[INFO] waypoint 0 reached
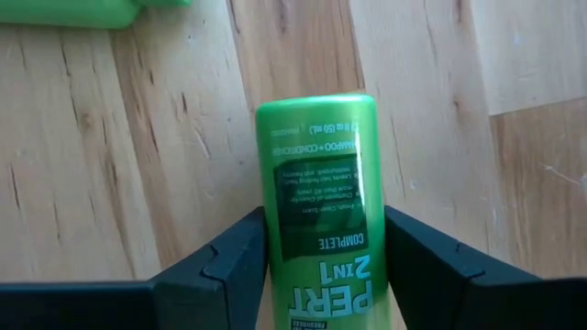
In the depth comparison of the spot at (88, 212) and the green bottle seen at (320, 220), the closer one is the green bottle seen at (320, 220).
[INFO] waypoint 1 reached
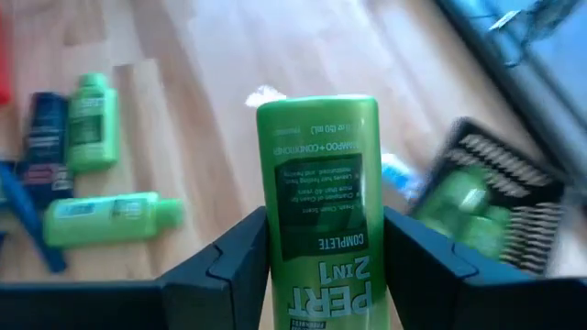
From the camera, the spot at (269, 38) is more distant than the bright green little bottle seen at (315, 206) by 26.7 cm.
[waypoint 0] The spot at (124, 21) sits 9.4 cm from the camera.
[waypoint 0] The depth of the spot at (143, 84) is 10.6 cm.
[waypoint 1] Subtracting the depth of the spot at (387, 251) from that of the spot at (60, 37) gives 23.2 cm.
